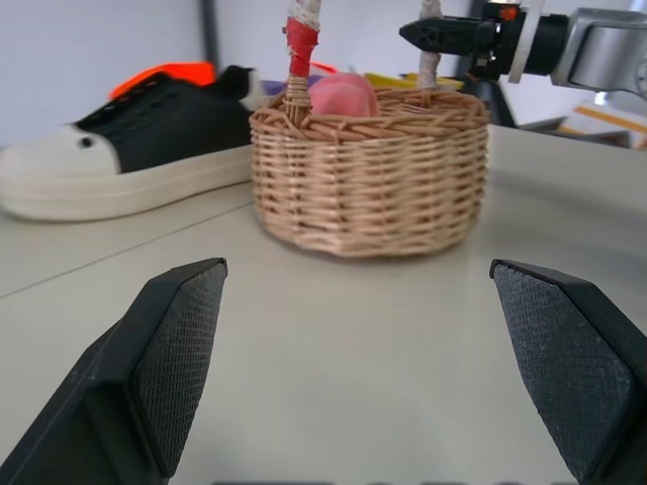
Straight-line distance, the surface at (396,138) to the surface at (618,370)? (Unit: centimetres)
21.9

how far apart the surface at (256,164) and the surface at (561,332)
(Unit: centimetres)
27.5

Tell me the distance from the camera to the surface at (222,197). (Unit: centimetres)
41.3

